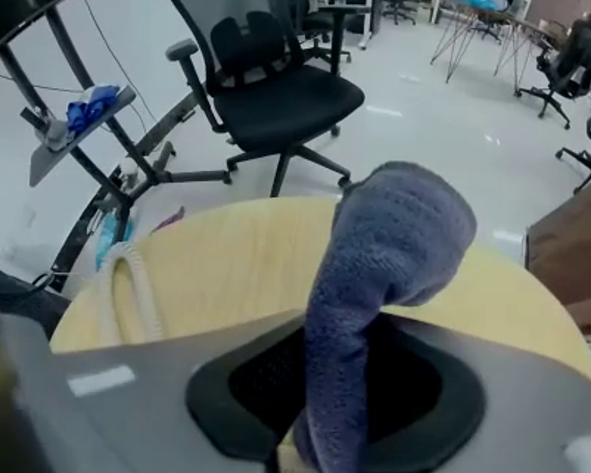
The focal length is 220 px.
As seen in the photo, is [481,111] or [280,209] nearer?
[280,209]

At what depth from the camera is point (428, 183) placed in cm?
8.2

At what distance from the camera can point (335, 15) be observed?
56.3cm

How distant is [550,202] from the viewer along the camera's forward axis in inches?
31.72

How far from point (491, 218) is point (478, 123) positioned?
871mm

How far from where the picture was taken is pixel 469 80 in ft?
4.519

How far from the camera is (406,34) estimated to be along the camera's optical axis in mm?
1934

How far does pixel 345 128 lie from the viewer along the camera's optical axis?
1.241 m

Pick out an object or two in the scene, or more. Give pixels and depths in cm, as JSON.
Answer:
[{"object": "blue cloth", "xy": [378, 267], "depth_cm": 7.2}]

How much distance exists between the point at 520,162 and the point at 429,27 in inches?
118.82

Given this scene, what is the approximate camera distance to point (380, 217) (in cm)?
8.0

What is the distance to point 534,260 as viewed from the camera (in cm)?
53.2

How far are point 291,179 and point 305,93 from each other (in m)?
0.456

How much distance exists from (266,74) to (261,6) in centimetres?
30.9

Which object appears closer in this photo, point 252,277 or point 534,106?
point 252,277

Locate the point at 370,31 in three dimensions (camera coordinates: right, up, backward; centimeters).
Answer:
(77.0, 236.6, -181.3)

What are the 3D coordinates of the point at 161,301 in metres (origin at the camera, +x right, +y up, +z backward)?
(-0.117, -0.058, -0.188)

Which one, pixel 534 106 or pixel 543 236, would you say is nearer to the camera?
pixel 543 236
